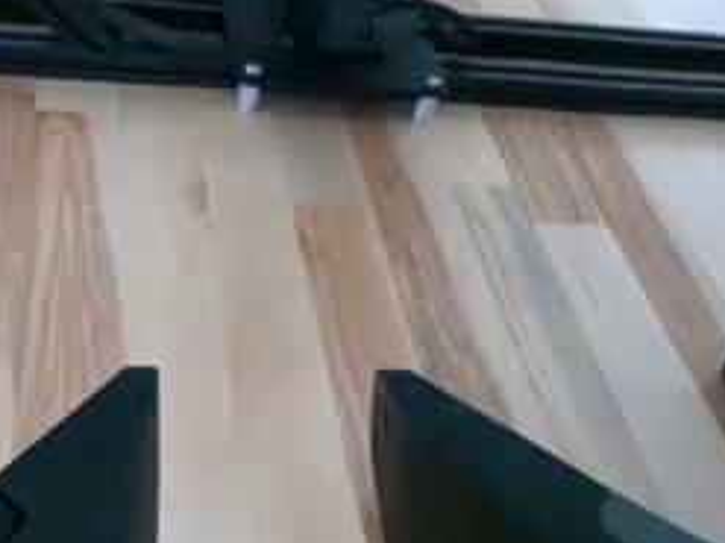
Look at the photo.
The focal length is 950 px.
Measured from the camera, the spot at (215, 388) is 40.0 cm away.
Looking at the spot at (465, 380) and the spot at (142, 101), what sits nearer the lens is the spot at (465, 380).
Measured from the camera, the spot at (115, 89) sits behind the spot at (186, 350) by 11.8 cm.
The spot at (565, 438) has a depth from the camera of 43.3 cm.
